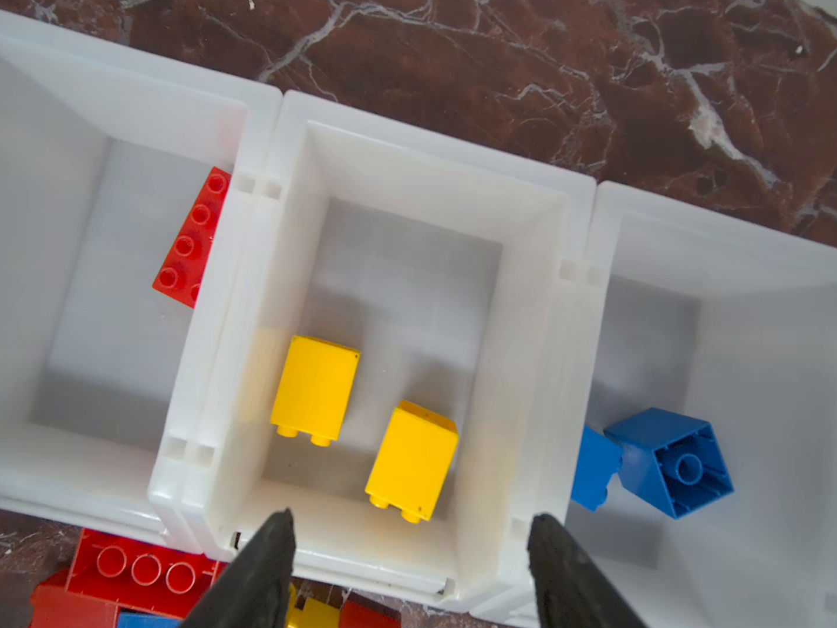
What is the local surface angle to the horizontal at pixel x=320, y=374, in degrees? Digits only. 1
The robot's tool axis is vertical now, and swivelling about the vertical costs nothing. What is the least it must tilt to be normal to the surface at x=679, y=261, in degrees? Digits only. 88
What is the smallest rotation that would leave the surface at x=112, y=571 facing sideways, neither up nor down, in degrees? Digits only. 85
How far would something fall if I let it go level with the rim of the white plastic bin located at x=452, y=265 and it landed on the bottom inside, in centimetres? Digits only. 8
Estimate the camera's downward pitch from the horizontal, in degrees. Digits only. 84
